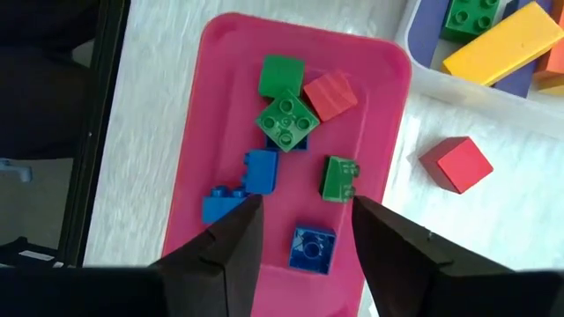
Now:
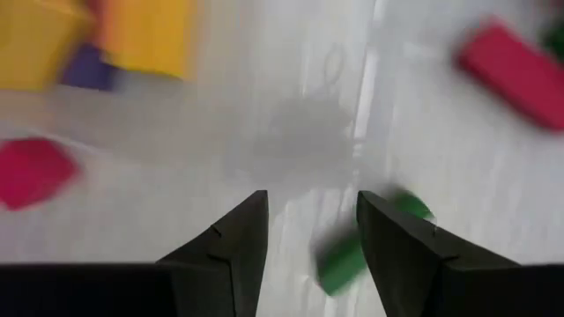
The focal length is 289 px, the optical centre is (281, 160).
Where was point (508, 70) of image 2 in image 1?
out of view
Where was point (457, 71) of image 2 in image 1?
out of view
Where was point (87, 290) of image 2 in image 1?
on the gripper
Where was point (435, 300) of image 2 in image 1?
on the gripper
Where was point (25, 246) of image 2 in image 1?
hidden
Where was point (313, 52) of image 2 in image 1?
out of view
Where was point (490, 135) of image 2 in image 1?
out of view
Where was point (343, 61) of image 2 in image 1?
out of view
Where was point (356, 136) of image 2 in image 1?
out of view
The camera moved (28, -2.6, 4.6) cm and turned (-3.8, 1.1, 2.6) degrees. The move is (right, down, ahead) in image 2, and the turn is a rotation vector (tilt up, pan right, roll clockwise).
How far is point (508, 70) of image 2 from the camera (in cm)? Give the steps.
Same point in image 1: out of view, so can't triangulate
Estimated depth ≈ 15.5 cm
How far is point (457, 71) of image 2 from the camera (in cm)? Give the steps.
Same point in image 1: out of view, so can't triangulate
Estimated depth ≈ 17.2 cm
